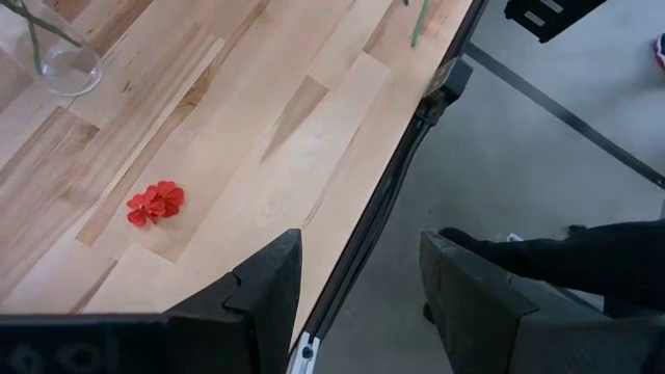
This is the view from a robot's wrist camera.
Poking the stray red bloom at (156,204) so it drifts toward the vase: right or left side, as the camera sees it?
right
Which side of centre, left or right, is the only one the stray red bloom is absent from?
right
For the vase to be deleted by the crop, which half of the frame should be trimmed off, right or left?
left
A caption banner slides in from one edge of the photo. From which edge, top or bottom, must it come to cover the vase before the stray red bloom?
top
